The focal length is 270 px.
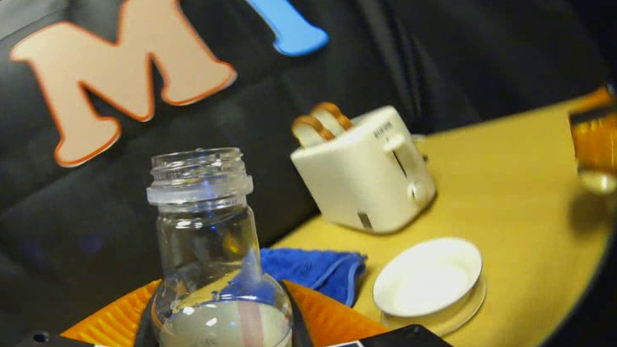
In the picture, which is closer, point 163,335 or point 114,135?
point 163,335

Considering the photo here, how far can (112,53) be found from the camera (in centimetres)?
30.0

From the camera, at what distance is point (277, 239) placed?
49.0 cm

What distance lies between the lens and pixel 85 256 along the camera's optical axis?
0.984 feet

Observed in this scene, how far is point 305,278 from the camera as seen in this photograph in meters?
0.287

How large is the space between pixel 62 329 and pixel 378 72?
3.040ft

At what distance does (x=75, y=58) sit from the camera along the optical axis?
0.266 m

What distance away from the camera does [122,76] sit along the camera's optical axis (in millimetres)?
315

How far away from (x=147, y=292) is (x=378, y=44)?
2.254 ft

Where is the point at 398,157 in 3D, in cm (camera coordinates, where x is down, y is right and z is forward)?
(-2.2, 11.9, 33.8)

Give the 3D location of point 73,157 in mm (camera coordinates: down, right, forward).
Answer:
(-25, -339, 281)

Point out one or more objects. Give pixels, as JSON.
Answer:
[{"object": "water bottle", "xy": [221, 294]}]

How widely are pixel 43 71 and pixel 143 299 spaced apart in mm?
447

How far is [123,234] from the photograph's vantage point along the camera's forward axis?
0.336 m

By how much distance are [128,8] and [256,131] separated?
1.171ft

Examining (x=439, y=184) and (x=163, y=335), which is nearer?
(x=163, y=335)

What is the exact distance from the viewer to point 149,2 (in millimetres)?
331

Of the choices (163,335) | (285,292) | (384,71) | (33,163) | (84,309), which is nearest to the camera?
(163,335)
